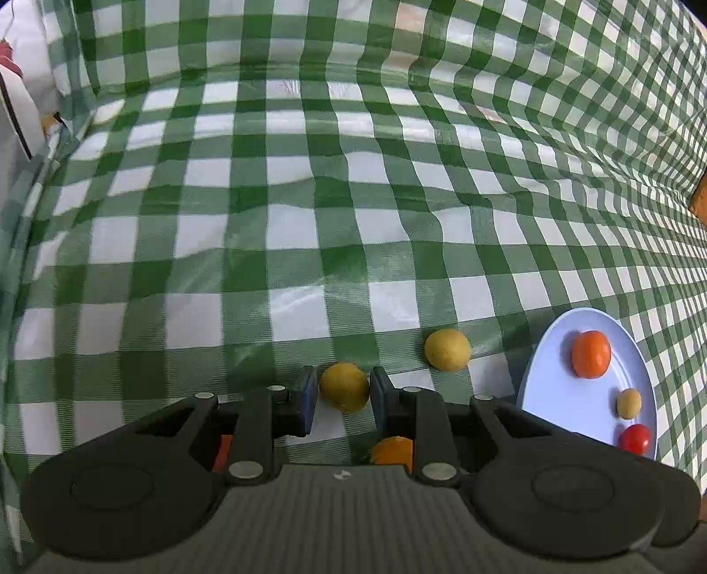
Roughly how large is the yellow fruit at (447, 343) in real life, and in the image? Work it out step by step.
True size ≈ 2.6 cm
Endpoints: (447, 328), (447, 371)
Size in pixels = 371 - 328 = 43 px
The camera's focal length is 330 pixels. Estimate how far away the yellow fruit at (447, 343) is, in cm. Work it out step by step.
Distance from the camera = focal length * true size / size in pixels = 330 * 2.6 / 43 = 20.0 cm
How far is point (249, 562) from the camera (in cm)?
3.6
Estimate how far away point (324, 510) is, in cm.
4.9
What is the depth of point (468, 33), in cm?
26.0
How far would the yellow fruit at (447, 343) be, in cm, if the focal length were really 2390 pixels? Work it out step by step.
Distance from the camera = focal length * true size / size in pixels = 2390 * 2.6 / 43 = 144.5 cm
